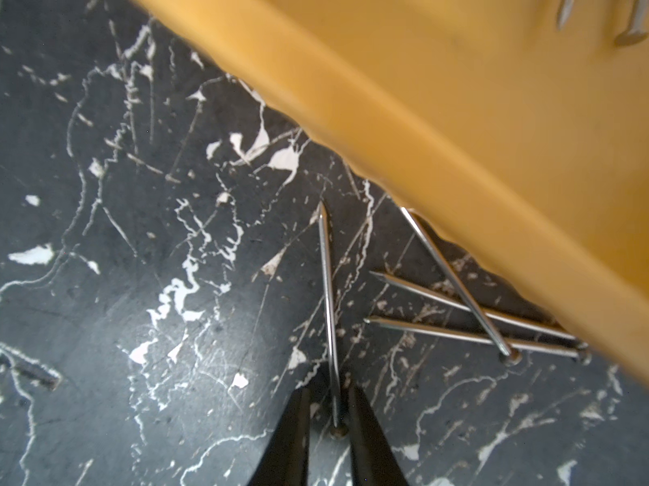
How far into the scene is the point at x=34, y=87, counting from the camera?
From the lens, the point at x=34, y=87 is about 9.2 cm away.
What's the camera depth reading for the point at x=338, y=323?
The distance between the camera and the point at x=338, y=323 comes out to 9.6 cm.
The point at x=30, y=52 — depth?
The distance between the lens and the point at x=30, y=52 is 9.2 cm.
